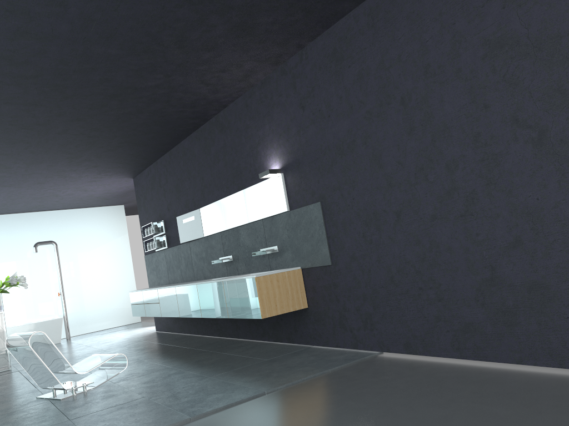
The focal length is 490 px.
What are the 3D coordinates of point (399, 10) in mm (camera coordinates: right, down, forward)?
(1135, -2110, 4873)

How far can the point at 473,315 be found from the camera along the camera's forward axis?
4523mm

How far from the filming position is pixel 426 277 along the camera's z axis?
4.93 meters

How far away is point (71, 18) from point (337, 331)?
4506mm

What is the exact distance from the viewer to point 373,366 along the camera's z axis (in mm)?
5098

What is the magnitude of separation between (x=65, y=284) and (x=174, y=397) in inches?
425

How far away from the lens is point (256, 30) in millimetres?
5481

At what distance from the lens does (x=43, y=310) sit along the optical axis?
14078 mm

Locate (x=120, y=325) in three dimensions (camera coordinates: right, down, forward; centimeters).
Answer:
(-506, 313, 1517)

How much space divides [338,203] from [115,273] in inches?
443

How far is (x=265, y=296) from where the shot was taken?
629cm

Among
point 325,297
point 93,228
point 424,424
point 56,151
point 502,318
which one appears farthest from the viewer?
point 93,228

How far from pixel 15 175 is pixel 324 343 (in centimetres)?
736

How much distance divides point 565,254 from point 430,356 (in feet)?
5.80

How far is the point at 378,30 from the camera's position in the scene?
16.8 feet

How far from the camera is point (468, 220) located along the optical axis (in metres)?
4.47

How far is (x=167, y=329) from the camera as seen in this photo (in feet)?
36.9

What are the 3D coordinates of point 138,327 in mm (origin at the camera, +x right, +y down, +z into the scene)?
(-4080, 2909, 13781)

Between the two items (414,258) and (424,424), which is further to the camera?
(414,258)

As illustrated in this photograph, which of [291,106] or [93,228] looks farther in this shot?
[93,228]

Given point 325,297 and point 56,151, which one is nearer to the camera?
point 325,297

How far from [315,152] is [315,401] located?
10.2ft

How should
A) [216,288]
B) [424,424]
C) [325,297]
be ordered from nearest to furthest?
[424,424], [325,297], [216,288]
